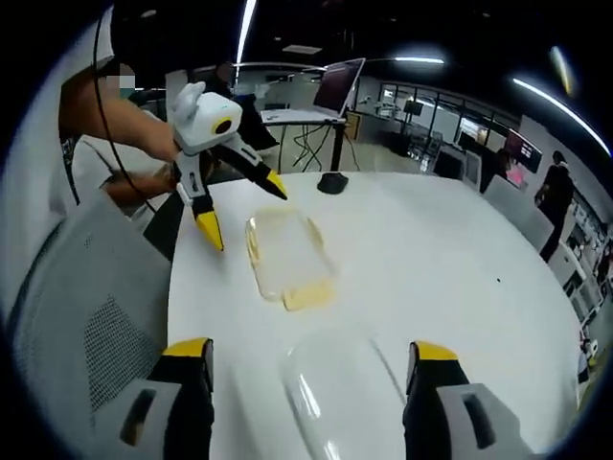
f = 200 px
Depth of the stand at (333, 180) from the viewer?
[a] 26 cm
[b] 45 cm
b
The surface at (295, 73) to the stand at (333, 180), how far?
[a] 797 cm
[b] 2218 cm
[c] 478 cm
[d] 1330 cm
c
camera to the surface at (321, 396) distance pls
[a] 28 cm
[b] 16 cm
b
Relative to the camera, is the surface at (295, 73) nearer than the surface at (349, 296)?
[a] Yes
[b] No
b
How far away from the viewer does the surface at (451, 332) sit?
[a] 21 cm
[b] 12 cm
[c] 4 cm
[d] 7 cm
a
How far off is the surface at (458, 149) from the surface at (232, 395)?
[a] 1573 cm
[b] 218 cm
[c] 815 cm
[d] 422 cm
d
Give me the range from the camera to the surface at (458, 149).
[a] 143 cm
[b] 264 cm
b
For this photo, is the surface at (232, 395) or the surface at (436, 363) closer to the camera?
[a] the surface at (232, 395)
[b] the surface at (436, 363)
b
